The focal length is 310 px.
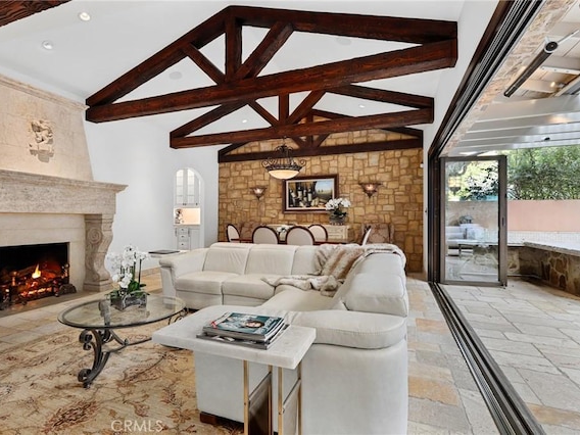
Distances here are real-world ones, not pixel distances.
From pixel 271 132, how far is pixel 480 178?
3688 millimetres

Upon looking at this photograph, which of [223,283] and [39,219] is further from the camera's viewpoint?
[39,219]

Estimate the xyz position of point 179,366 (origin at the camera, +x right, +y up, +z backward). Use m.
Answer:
(-0.87, -1.16, -2.41)

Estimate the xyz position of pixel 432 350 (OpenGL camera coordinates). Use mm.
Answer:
(1235, -1160, -2776)

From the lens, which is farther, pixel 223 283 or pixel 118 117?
pixel 118 117

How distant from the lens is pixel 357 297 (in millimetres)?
1743

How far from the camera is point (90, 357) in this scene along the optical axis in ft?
8.28

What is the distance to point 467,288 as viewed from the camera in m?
5.15

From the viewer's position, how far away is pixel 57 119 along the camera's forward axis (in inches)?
170

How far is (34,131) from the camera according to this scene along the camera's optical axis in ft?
13.1

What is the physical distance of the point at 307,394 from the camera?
1538 millimetres

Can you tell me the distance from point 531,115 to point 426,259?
3.13m

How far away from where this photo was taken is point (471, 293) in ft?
15.9

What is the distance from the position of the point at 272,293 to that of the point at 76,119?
13.2 ft

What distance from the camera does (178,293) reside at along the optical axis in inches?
147

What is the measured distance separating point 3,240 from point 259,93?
3733 mm

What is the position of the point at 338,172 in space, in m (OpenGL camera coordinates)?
(1.15, 1.09, -7.52)

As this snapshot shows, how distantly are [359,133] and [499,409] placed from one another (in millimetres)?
6208

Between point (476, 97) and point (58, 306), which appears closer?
point (476, 97)

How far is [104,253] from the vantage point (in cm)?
487

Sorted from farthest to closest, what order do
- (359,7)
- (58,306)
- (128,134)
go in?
(128,134), (58,306), (359,7)

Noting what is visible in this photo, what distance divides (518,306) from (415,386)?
287cm

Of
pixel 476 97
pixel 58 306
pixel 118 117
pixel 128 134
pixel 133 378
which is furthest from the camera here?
pixel 128 134
